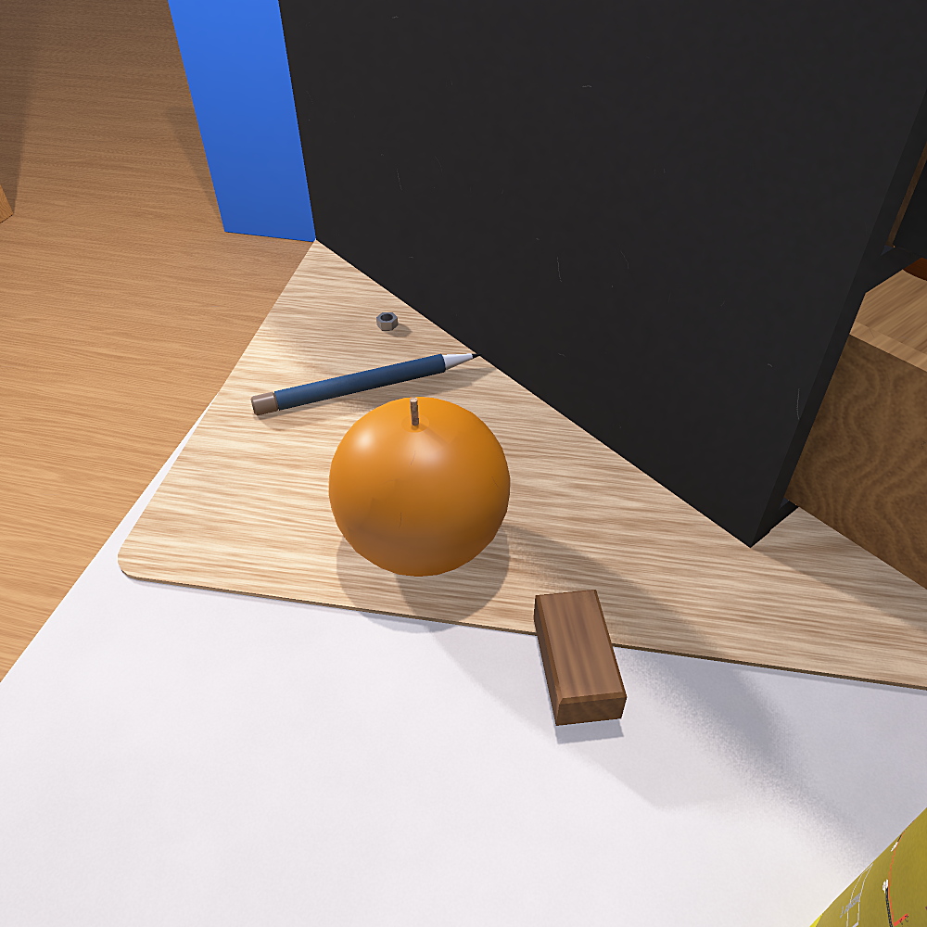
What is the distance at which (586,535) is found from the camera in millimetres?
299

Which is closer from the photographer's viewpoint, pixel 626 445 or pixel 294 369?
pixel 626 445

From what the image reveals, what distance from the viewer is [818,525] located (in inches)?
11.86

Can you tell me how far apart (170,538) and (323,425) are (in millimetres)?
83

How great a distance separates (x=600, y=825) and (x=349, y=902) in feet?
0.240

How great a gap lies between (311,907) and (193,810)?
0.152 ft

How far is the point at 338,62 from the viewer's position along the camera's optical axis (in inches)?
14.31

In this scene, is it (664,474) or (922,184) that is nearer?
(922,184)

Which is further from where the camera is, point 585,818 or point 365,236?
point 365,236

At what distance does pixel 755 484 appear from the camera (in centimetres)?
27.6

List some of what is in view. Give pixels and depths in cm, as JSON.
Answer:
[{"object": "pen", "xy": [356, 382], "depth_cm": 35.7}]

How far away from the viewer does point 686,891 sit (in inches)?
8.28

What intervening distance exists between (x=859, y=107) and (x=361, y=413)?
22.6 cm

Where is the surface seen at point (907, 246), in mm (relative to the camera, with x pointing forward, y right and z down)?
(215, 124, -61)

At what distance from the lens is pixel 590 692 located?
0.766 ft

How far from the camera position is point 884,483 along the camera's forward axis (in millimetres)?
258

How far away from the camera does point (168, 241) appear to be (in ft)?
7.591

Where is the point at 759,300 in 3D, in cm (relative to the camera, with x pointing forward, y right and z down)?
(24.0, 9.2, -5.1)
